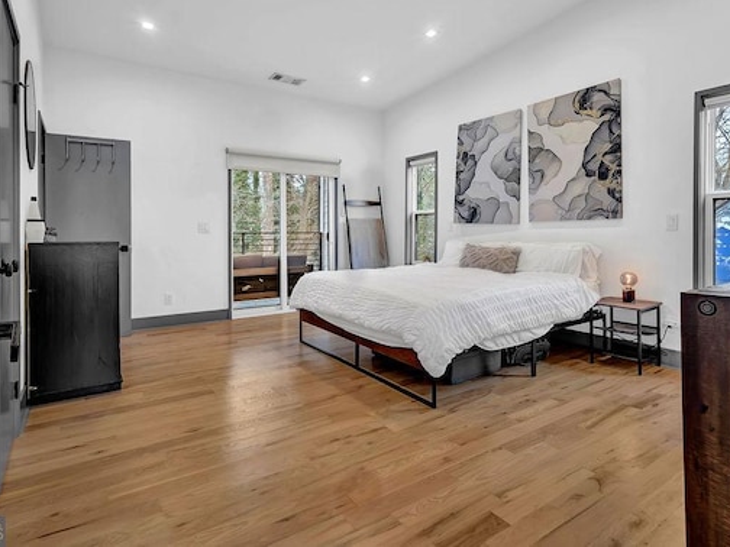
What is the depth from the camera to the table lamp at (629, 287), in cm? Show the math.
Edge pixels: (629, 271), (629, 302)
Physical size across the view ≈ 26.2 cm
Size in the image = 302 − 271 = 31 px
Focal length ≈ 430 px
Depth = focal length × physical size ÷ size in the image = 430 × 26.2 ÷ 31 = 363.4 cm
